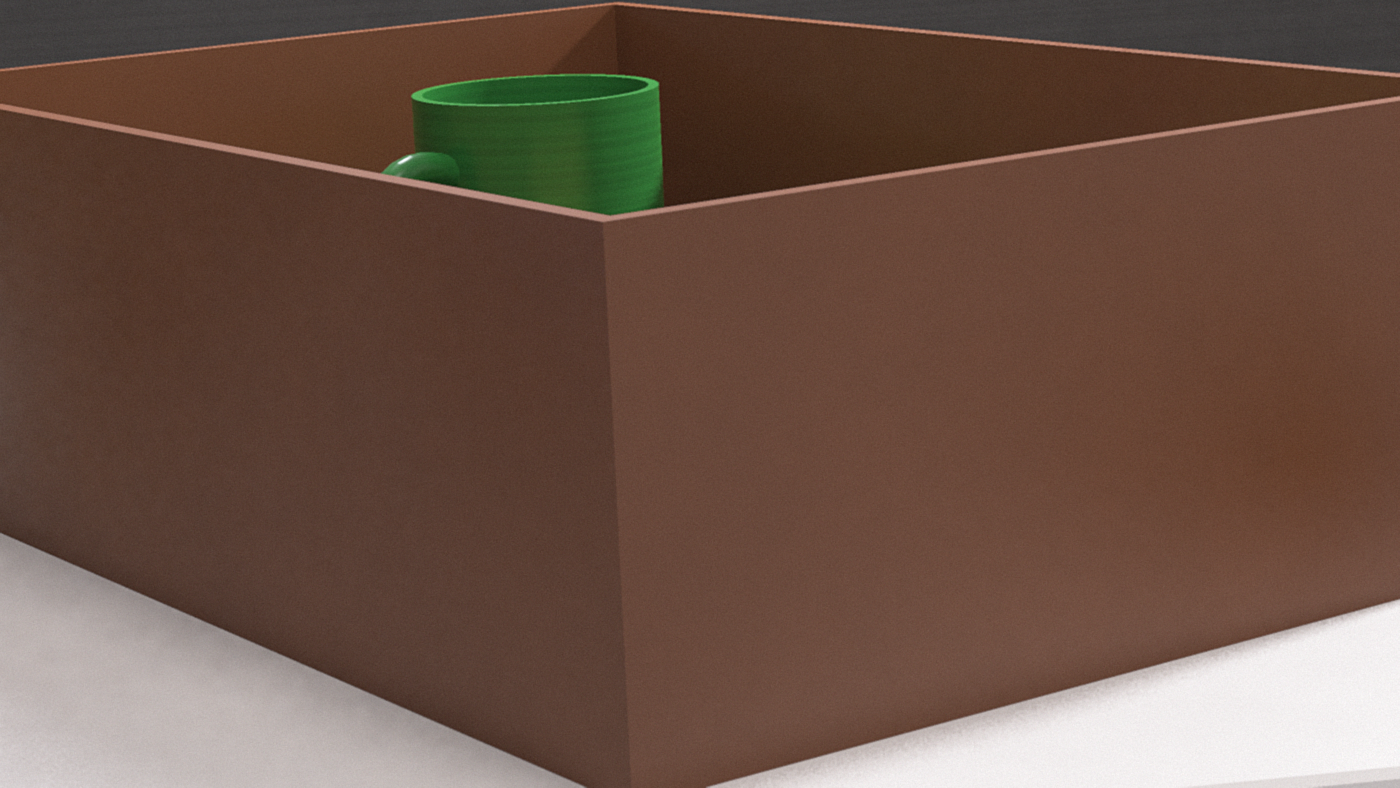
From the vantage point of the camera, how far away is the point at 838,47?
39.45 inches

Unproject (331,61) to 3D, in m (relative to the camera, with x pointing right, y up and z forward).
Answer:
(-0.114, 0.103, 1.039)

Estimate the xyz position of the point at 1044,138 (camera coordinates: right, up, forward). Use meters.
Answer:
(0.096, 0.071, 0.932)

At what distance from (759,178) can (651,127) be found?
0.074 m

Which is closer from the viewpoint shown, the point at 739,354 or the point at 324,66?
the point at 739,354

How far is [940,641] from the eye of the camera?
72.0cm

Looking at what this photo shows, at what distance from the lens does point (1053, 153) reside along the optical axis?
28.27 inches

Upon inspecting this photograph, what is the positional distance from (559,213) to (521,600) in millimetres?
87

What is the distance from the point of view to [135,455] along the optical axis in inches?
33.36

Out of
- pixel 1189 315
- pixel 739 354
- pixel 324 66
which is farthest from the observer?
pixel 324 66

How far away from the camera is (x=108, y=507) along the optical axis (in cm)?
86.6

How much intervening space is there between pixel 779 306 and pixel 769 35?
0.360m

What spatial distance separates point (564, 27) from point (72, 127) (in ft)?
0.886

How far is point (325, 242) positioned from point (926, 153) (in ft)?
0.903

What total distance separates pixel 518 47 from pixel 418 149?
0.106m

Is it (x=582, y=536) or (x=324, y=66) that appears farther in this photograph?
(x=324, y=66)

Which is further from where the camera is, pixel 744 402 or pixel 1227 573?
pixel 1227 573

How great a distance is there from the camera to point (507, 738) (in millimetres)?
715

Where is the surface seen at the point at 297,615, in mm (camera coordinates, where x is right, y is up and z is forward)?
(-95, -52, 787)

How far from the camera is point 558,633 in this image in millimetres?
691

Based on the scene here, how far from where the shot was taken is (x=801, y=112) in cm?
102.2

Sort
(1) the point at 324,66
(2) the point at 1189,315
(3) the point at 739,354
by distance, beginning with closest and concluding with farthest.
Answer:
(3) the point at 739,354 → (2) the point at 1189,315 → (1) the point at 324,66

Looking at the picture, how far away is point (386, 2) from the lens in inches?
53.44
